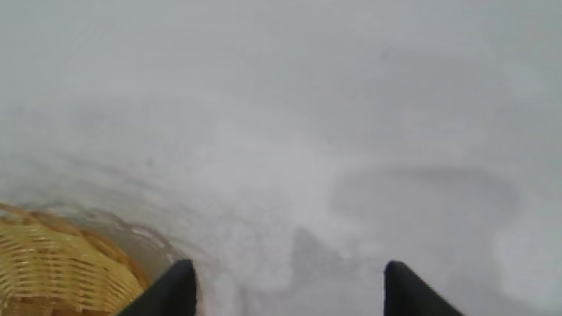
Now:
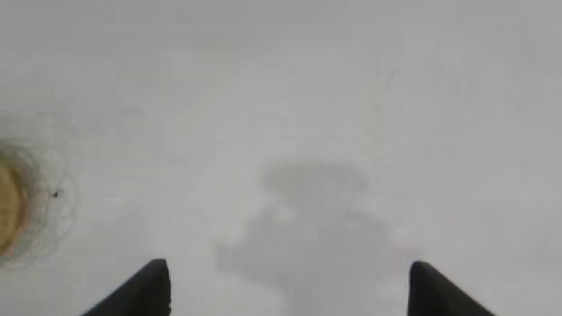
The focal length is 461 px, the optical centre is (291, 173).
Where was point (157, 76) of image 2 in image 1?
[417, 252]
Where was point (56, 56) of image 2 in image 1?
[272, 170]
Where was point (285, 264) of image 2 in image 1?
out of view
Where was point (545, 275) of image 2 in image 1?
out of view
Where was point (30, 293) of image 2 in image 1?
out of view
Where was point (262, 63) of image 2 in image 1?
out of view
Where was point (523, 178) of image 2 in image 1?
out of view
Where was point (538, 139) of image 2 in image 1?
out of view
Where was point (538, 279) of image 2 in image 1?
out of view
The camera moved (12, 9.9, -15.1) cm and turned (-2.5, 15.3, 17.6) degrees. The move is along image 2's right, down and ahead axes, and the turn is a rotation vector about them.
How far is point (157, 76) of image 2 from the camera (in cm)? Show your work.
Match in image 1: (417, 252)
Lens distortion: small
Without the rotation = (417, 252) rotated by (2.5, -15.3, -17.6) degrees = (306, 207)
Disparity in x = 306 - 157 = 149 px
Pixels from centre = 306 - 291 = 15 px
Depth = (focal length * move right - pixels from centre * move ahead) / disparity = (461 * 12 - 15 * (-15.1)) / 149 = (5532 - (-226.5)) / 149 = 5758.5 / 149 = 38.6 cm
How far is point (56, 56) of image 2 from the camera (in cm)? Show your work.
Match in image 1: (272, 170)
Lens distortion: small
Without the rotation = (272, 170) rotated by (2.5, -15.3, -17.6) degrees = (143, 175)
Disparity in y = 175 - 56 = 119 px
Pixels from centre = 175 - 173 = 2 px
Depth = (focal length * move down - pixels from centre * move ahead) / disparity = (461 * 9.9 - 2 * (-15.1)) / 119 = (4563.9 - (-30.2)) / 119 = 4594.1 / 119 = 38.6 cm
